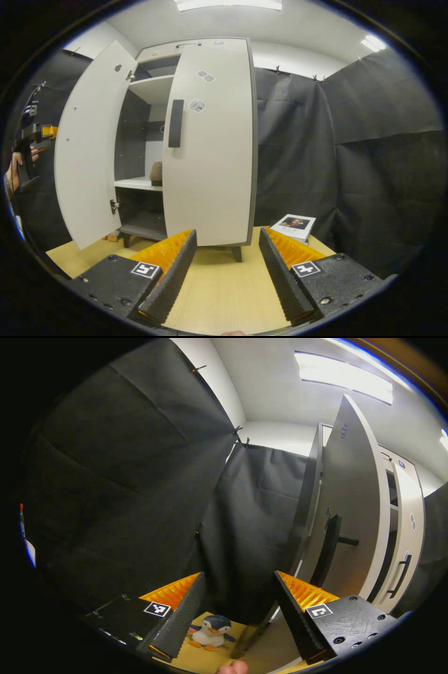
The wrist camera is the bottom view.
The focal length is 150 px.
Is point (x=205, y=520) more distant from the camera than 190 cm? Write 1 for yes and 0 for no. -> 0
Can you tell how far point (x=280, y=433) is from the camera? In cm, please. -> 169.7 cm
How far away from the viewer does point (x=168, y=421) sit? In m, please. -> 0.472 m
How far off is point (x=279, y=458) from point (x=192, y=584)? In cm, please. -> 100.5 cm
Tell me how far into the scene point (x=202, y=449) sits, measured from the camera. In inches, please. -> 28.4 in
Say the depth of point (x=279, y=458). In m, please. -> 0.921 m
